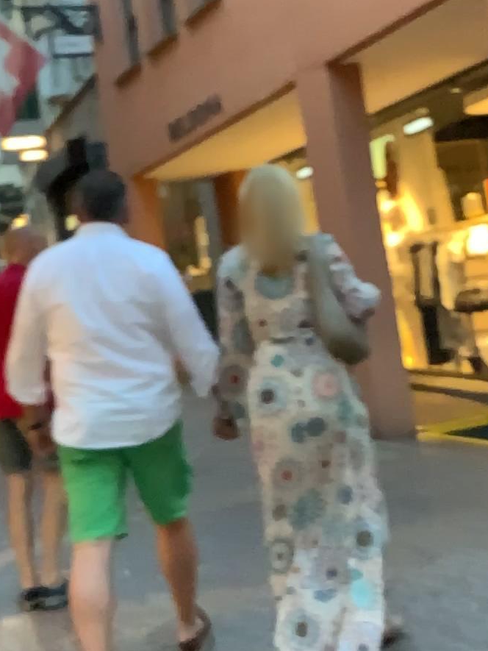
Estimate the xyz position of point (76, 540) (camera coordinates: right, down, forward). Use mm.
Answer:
(-549, 701, 3984)

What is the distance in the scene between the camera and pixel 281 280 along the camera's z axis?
12.9ft

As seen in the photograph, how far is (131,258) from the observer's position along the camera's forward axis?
3.96m

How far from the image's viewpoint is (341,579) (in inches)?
149

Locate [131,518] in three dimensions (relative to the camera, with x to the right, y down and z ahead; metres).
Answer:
(-0.39, 0.66, 4.20)

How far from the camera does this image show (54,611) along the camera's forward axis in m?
5.09

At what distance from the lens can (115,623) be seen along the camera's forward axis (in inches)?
187

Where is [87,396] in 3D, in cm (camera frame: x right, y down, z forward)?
(-52, 23, 398)

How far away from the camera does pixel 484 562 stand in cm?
485

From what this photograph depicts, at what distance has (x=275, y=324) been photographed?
392cm

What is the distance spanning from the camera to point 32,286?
4.06 m

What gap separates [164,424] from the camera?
3.98 m
